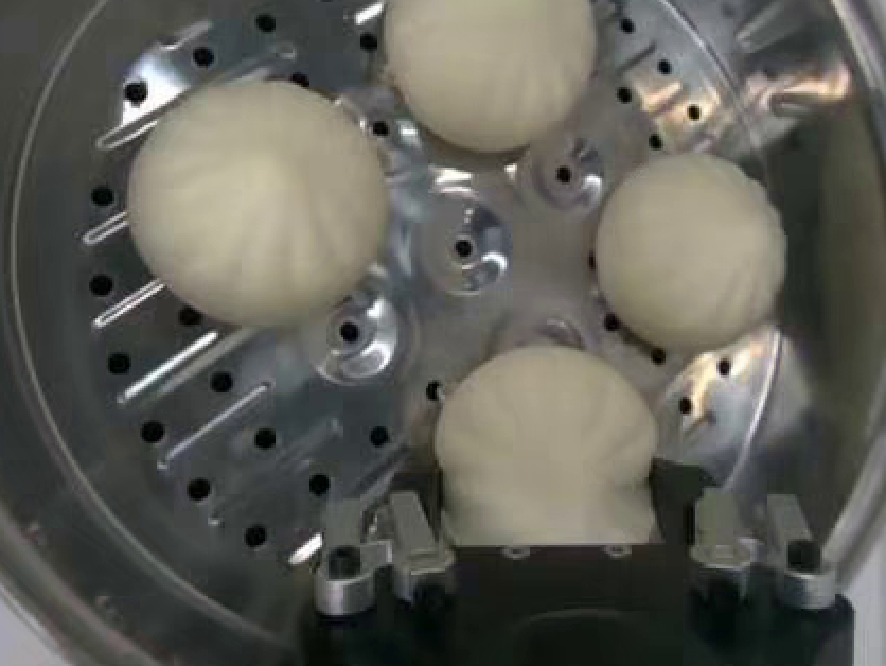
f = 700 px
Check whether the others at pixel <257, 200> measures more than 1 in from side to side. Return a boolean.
true

